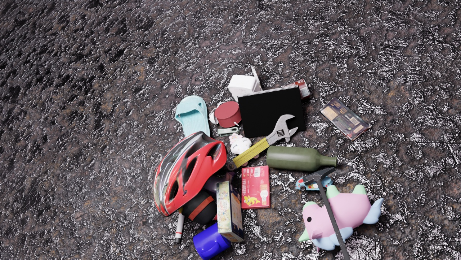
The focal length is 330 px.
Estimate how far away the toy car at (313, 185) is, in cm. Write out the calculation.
Edges: (295, 184), (332, 182)
True span ≈ 11.0 cm
Span in pixels = √((332 − 295)² + (184 − 182)²) = 37 px
Distance from the camera = focal length × true span / span in pixels = 330 × 11.0 / 37 = 98.1 cm
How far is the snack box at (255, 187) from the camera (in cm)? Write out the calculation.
Edges: (255, 166), (255, 208)
True span ≈ 13.3 cm
Span in pixels = 208 − 166 = 42 px
Distance from the camera = focal length × true span / span in pixels = 330 × 13.3 / 42 = 104.5 cm
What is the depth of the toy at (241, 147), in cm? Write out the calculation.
Edges: (240, 134), (240, 165)
True span ≈ 10.3 cm
Span in pixels = 165 − 134 = 31 px
Distance from the camera = focal length × true span / span in pixels = 330 × 10.3 / 31 = 109.6 cm
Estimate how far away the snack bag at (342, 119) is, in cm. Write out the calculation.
Edges: (325, 104), (361, 134)
True span ≈ 14.8 cm
Span in pixels = √((361 − 325)² + (134 − 104)²) = 47 px
Distance from the camera = focal length × true span / span in pixels = 330 × 14.8 / 47 = 103.9 cm
